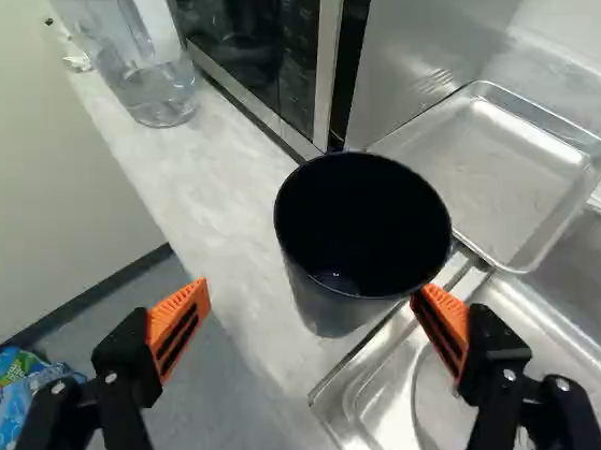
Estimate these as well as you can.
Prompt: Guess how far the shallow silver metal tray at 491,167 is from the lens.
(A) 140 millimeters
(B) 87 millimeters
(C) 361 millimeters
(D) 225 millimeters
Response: C

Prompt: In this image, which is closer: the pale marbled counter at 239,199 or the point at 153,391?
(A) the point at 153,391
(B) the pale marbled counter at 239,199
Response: A

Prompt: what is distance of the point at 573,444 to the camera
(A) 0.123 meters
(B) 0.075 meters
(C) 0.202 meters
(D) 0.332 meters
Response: B

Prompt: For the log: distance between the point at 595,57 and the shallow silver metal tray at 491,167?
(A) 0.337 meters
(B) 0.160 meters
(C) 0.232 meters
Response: C

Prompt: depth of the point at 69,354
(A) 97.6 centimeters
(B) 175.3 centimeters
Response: A

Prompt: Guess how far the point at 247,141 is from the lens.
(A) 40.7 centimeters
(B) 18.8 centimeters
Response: A

